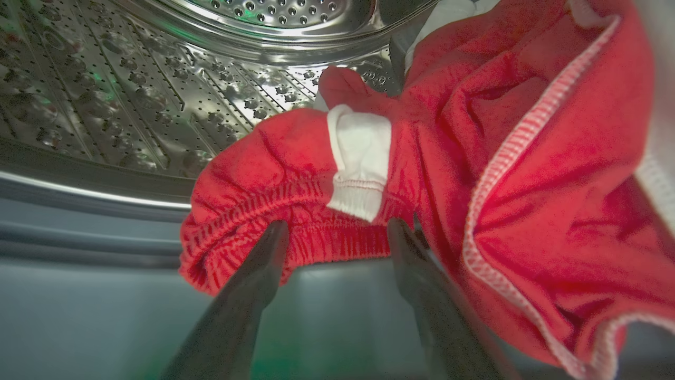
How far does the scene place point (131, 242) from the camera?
0.122m

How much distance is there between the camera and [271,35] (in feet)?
0.942

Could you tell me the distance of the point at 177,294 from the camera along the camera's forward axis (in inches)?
4.68

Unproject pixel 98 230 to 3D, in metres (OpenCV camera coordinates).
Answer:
(-0.115, 0.023, 0.117)

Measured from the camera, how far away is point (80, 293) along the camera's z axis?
102mm

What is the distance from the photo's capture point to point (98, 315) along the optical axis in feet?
0.332

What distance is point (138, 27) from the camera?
0.238 metres

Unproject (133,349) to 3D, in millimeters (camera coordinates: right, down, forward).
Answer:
(-86, 70, 102)

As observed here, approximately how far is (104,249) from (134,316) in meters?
0.035

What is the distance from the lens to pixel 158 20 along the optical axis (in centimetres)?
24.5

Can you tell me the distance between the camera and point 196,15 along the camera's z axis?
258 millimetres

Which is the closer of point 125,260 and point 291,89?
point 125,260

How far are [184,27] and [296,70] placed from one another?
122 millimetres

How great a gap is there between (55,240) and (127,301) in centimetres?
4.3

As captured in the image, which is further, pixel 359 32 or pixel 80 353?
pixel 359 32

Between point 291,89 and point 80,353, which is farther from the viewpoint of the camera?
point 291,89

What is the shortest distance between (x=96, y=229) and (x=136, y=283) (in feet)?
0.110

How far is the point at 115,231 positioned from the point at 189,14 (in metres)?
0.245

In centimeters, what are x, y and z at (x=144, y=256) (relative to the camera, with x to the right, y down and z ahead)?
(-9.5, 3.6, 12.2)

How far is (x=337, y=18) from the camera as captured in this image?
0.285m

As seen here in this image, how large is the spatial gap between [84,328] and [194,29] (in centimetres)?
28.3
